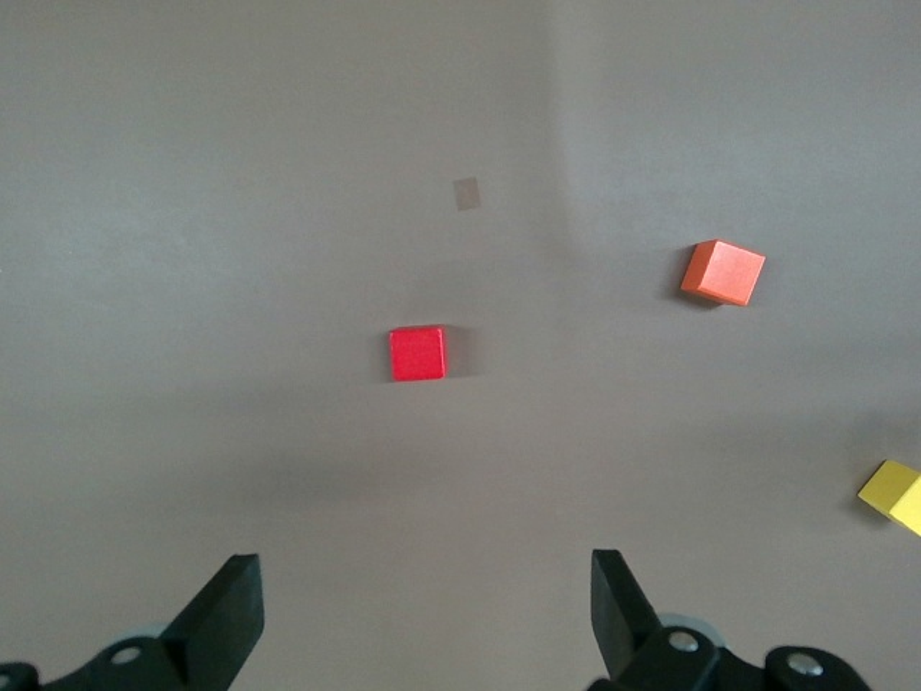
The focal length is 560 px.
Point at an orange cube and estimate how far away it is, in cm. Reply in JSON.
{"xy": [723, 274], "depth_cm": 51.5}
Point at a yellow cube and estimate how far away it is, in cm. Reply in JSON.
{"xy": [895, 498], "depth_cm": 54.5}
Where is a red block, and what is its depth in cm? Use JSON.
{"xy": [416, 353], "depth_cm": 52.8}
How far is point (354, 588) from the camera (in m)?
0.61
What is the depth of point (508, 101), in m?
0.54
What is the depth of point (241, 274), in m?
0.57
